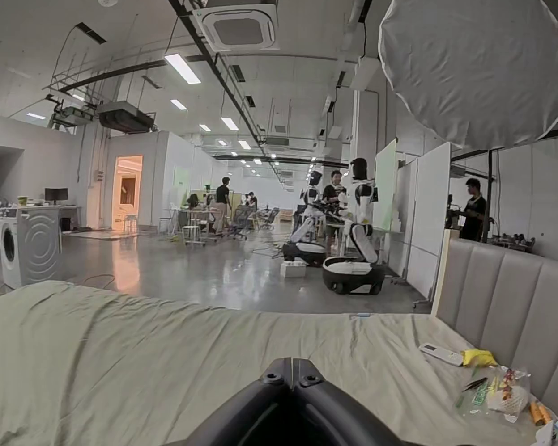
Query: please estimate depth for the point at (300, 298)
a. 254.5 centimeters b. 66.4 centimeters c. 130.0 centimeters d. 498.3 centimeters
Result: a
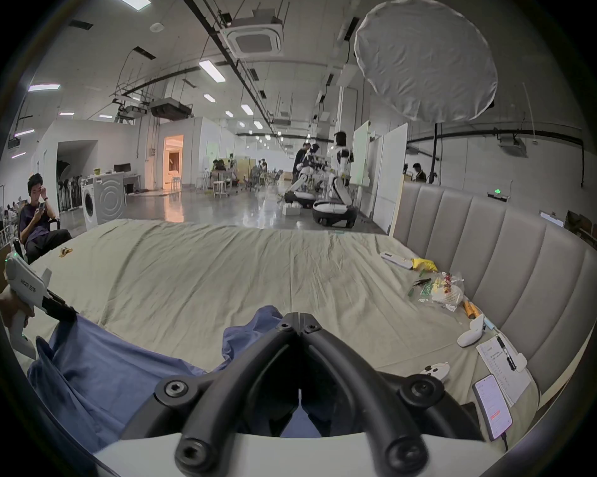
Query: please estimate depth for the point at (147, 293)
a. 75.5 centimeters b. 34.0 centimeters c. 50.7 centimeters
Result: b
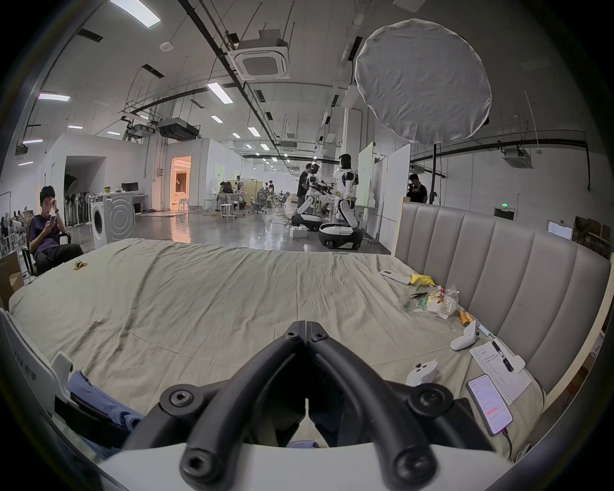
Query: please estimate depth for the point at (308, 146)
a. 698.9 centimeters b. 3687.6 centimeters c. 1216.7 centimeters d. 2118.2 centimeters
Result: a
